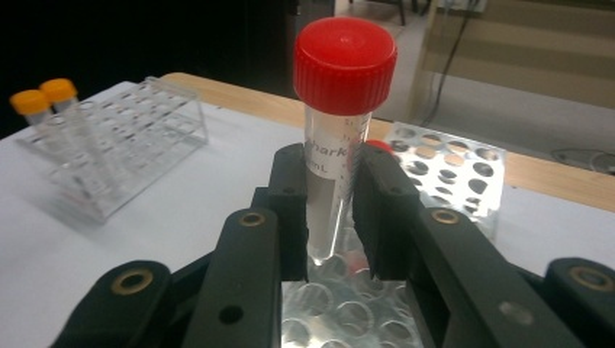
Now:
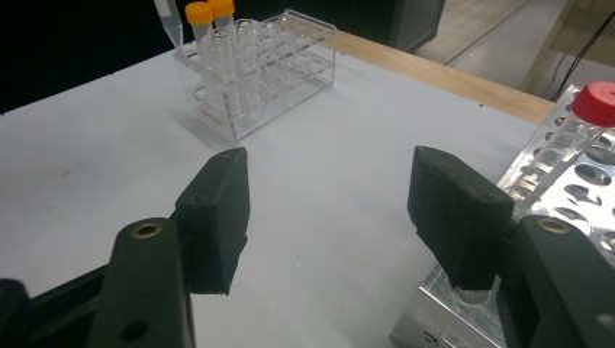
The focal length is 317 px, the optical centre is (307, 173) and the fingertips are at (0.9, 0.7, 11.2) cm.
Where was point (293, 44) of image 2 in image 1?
[155, 112]
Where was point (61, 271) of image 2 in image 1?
out of view
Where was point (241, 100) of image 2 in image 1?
[103, 177]
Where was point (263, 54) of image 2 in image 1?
[121, 127]
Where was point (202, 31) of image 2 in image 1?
[38, 118]
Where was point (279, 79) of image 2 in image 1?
[147, 146]
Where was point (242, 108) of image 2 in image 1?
[107, 183]
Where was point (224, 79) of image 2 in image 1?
[73, 162]
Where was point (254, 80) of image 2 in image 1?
[117, 153]
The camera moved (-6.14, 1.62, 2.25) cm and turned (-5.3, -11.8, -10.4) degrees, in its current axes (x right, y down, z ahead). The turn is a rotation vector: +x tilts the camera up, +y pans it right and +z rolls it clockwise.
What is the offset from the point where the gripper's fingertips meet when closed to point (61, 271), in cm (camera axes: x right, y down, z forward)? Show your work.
Same point in image 1: out of view, so can't triangulate
Estimated depth ≈ 22.8 cm
Right of the camera ≈ -17.9 cm
Down from the camera ≈ 7.2 cm
From the fingertips = (right, down, depth) - fingertips = (-17.9, 7.2, 22.8) - (0.9, 0.7, 11.2) = (-18.8, 6.5, 11.6) cm
Between the fingers? no
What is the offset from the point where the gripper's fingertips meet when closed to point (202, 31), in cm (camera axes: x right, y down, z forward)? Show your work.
Same point in image 1: (38, 118)
Lens distortion: small
With the camera's turn undone = (38, 118) rotated by (5.3, 11.8, 10.4) degrees = (144, 59)
Shift in x = 144 - 202 = -58 px
Pixels from centre = 144 - 307 = -163 px
Depth = (focal length × move right - pixels from centre × move ahead) / shift = (317 × (-6.14) - (-163) × 2.25) / (-58) = (-1946.38 - (-366.75)) / (-58) = -1579.63 / (-58) = 27.2 cm
Right of the camera ≈ -9.1 cm
Down from the camera ≈ -12.4 cm
From the fingertips = (right, down, depth) - fingertips = (-9.1, -12.4, 27.2) - (0.9, 0.7, 11.2) = (-10.0, -13.1, 16.0) cm
Between the fingers? no
